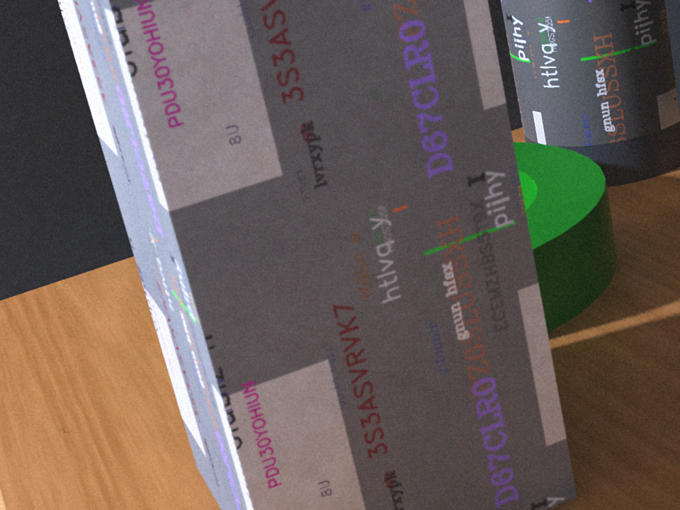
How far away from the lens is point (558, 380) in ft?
1.054

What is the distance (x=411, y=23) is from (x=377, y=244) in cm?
4.0

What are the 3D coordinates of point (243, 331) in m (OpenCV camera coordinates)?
(-0.017, 0.014, 0.236)

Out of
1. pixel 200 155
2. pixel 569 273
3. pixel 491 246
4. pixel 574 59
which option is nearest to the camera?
pixel 200 155

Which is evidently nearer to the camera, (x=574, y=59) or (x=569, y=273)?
(x=569, y=273)

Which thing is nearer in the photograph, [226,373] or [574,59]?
[226,373]

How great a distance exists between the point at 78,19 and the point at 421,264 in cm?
8.2

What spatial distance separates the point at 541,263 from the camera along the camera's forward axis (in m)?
0.340

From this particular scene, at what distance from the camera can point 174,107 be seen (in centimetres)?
22.1

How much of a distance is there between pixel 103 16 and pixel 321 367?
7.4 centimetres

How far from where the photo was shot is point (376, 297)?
0.798 feet

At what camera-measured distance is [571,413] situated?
0.305m

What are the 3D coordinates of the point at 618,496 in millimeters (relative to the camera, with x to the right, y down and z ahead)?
(57, 50, 270)

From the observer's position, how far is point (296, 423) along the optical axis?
0.245 metres

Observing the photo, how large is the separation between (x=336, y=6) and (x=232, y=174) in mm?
34

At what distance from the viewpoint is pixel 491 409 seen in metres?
0.259

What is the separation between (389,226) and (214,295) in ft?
0.113

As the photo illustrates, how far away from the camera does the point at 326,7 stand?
22.5cm

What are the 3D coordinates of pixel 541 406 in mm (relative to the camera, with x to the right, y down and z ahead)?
(40, 30, 262)

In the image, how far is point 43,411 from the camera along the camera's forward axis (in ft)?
1.213

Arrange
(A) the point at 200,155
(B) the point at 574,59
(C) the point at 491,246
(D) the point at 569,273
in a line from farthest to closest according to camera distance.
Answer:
(B) the point at 574,59
(D) the point at 569,273
(C) the point at 491,246
(A) the point at 200,155

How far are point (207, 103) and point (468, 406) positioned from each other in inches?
3.15
